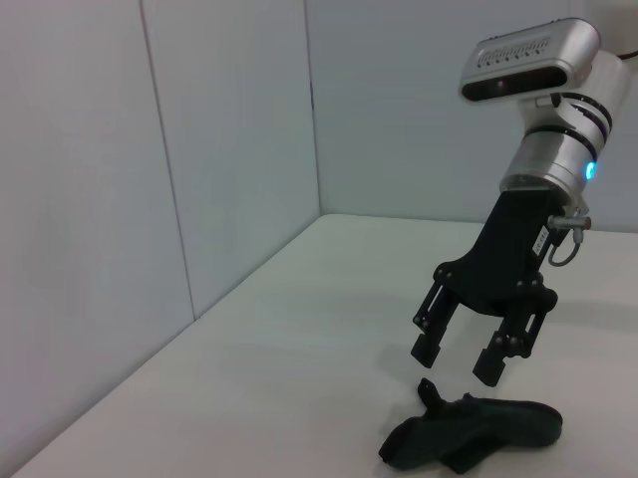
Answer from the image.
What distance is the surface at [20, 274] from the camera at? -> 502mm
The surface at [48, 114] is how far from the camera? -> 507mm
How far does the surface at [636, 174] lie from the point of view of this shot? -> 845mm
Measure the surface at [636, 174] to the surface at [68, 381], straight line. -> 760mm
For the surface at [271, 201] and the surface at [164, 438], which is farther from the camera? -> the surface at [271, 201]
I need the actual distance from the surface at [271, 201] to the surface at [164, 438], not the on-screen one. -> 419mm
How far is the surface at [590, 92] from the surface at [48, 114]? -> 430mm
